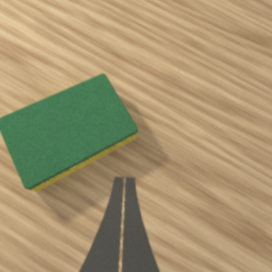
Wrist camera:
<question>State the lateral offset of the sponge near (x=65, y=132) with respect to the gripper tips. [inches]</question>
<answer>2.0 in left</answer>
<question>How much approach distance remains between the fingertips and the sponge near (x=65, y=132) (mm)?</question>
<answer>91 mm</answer>
